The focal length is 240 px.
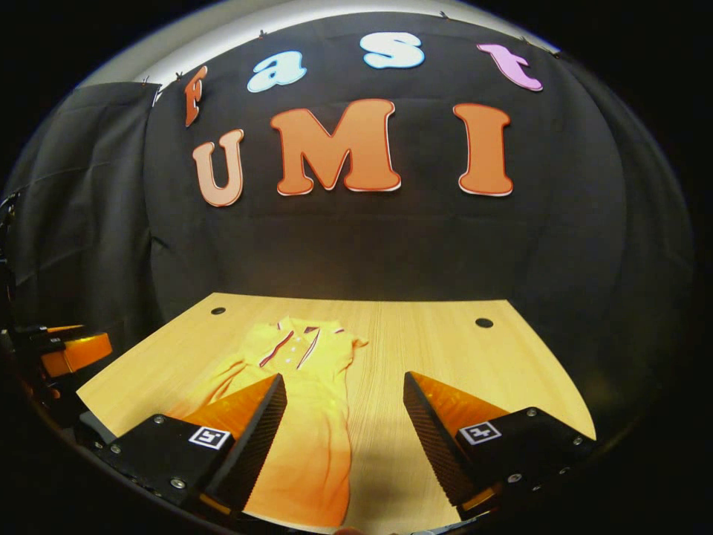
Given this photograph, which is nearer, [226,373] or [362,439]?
[362,439]

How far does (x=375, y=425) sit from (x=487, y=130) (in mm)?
799

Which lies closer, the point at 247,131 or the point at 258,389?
the point at 258,389

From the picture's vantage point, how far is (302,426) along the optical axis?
0.285 metres

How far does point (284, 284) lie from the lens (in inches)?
31.86

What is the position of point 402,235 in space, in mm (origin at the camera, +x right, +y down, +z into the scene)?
(132, -101, 663)

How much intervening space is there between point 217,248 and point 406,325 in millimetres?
733

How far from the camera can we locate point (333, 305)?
0.756 metres

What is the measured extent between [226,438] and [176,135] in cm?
107.0

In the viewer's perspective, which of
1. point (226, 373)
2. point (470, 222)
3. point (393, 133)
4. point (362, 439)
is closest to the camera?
point (362, 439)

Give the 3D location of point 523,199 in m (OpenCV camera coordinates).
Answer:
(0.492, -0.225, 0.545)

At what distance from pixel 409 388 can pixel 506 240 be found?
2.157 feet

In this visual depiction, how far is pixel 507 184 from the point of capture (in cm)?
53.8

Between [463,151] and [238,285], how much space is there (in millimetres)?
927

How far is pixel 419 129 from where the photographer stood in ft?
1.712

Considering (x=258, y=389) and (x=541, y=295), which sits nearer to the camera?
(x=258, y=389)

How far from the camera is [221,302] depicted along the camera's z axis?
0.796m

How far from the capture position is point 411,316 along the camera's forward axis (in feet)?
2.144

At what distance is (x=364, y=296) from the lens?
2.539 feet

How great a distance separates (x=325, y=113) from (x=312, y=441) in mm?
831

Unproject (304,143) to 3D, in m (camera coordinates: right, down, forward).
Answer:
(-0.138, -0.400, 0.584)

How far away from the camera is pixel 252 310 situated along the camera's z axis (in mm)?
731

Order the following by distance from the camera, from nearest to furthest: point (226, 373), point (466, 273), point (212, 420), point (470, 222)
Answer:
point (212, 420), point (226, 373), point (470, 222), point (466, 273)
